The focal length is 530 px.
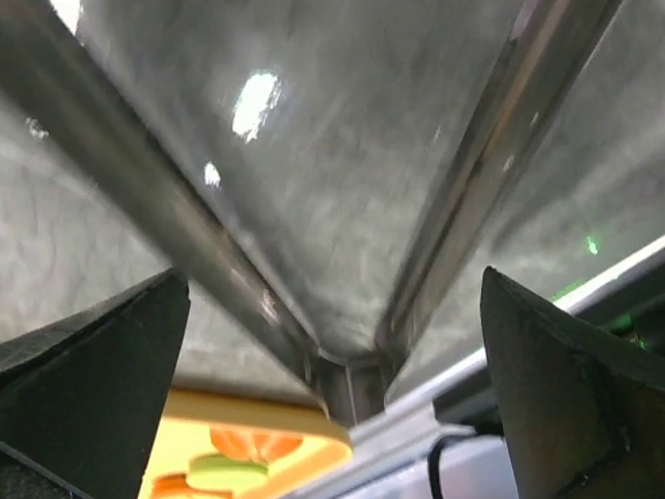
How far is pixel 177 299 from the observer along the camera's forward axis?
0.470 ft

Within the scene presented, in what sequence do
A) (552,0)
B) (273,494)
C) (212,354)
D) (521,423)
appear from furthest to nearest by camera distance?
(273,494), (212,354), (521,423), (552,0)

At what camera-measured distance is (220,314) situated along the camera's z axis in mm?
171

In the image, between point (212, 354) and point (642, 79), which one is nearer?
point (642, 79)

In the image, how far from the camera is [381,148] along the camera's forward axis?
0.115 meters

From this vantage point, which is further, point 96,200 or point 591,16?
point 96,200

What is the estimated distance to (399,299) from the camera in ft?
0.556

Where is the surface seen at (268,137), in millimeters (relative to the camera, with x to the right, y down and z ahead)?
(-13, -24, 111)

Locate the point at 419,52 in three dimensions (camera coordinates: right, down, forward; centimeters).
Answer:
(1.6, -3.6, 9.5)

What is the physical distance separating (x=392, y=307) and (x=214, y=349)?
6.6cm

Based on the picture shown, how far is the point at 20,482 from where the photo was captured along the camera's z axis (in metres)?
0.080

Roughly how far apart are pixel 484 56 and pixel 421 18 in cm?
1.5

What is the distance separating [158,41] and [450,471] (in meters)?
0.327

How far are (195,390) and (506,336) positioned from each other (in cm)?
14.1

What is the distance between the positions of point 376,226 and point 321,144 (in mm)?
32

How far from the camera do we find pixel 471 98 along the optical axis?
0.343ft

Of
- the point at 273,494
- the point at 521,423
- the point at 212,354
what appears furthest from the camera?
the point at 273,494

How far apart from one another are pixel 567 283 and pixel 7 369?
149 mm

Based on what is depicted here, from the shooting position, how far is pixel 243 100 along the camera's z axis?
103 millimetres

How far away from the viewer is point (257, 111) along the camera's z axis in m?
0.106

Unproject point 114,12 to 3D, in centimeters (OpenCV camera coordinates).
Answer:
(-3.6, -3.9, 8.7)

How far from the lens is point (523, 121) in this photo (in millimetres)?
110

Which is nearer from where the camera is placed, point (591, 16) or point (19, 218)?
point (591, 16)
